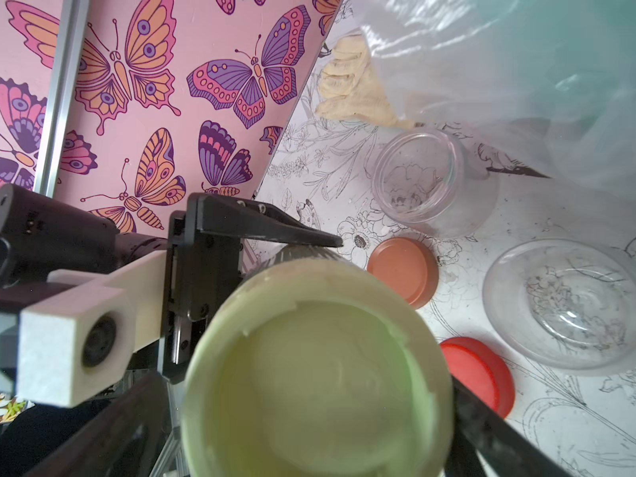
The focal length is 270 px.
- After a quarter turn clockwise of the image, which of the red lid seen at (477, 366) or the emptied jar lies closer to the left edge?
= the red lid
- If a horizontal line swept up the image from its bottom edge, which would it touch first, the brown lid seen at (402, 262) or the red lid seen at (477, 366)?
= the red lid
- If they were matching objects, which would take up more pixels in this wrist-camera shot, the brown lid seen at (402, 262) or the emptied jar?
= the emptied jar
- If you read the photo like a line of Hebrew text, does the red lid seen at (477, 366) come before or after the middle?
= before
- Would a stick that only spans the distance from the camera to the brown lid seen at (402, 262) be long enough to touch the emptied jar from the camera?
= yes
